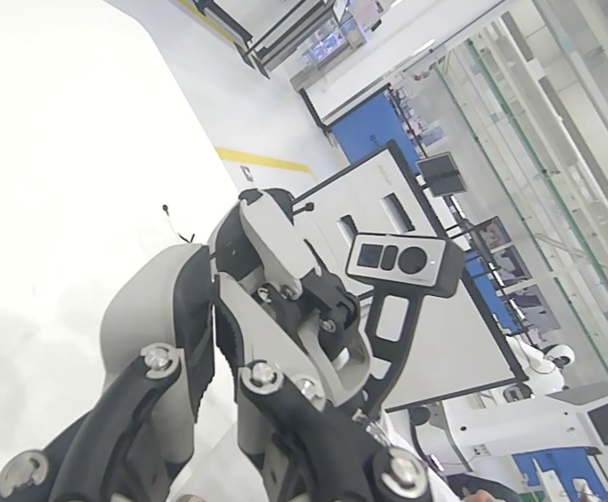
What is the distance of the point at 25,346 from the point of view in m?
0.207

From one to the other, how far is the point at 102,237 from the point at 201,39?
281.7cm

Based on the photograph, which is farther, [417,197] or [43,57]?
[417,197]

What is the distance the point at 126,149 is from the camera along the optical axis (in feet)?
1.332

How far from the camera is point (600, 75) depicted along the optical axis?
4.121 meters

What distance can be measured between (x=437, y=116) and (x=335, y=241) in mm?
4048

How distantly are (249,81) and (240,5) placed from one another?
58.1 centimetres

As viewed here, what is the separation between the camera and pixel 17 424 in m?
0.183

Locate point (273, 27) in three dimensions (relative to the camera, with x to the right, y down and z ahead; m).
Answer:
(-0.299, -1.970, 3.530)

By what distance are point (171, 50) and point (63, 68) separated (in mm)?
2067

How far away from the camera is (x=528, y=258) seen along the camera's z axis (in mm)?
4778

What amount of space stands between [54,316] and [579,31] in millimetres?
4973

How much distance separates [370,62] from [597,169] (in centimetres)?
250.1

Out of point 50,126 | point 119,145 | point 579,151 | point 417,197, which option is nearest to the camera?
point 50,126

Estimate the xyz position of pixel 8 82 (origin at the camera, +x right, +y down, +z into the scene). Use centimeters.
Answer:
(-25.9, -15.1, 29.5)

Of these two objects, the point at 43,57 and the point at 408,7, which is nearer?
the point at 43,57

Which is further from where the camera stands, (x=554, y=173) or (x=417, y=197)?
(x=554, y=173)

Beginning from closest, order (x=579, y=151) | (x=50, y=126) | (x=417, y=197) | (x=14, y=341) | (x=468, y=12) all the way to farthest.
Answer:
(x=14, y=341)
(x=50, y=126)
(x=417, y=197)
(x=468, y=12)
(x=579, y=151)

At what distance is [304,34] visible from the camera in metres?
3.707

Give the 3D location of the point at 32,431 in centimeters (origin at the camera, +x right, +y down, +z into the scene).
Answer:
(-15.8, 10.7, 18.8)

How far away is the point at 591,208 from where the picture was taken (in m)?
4.575

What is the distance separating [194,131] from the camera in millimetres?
574

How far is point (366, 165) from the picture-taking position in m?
1.122
